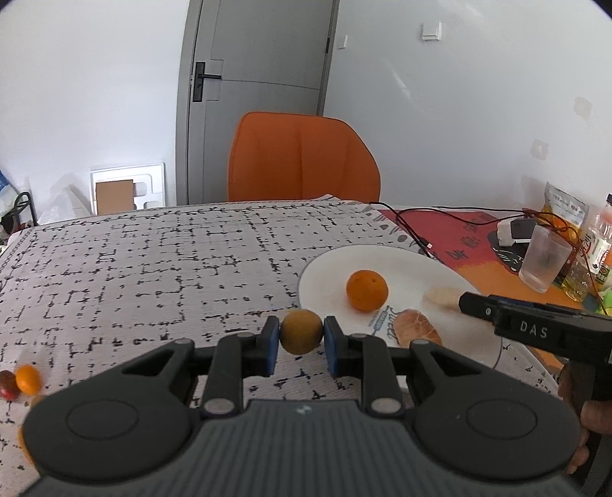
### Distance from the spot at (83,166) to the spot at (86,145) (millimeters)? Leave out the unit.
128

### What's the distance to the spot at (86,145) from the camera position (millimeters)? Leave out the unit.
1170

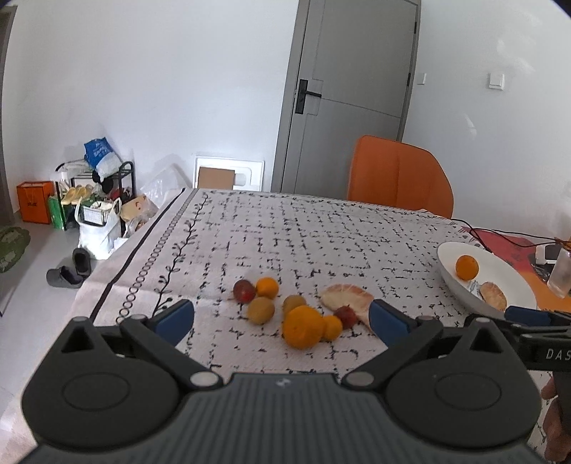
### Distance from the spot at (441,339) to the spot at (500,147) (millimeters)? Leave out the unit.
1277

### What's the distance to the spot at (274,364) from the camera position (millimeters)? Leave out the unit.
211

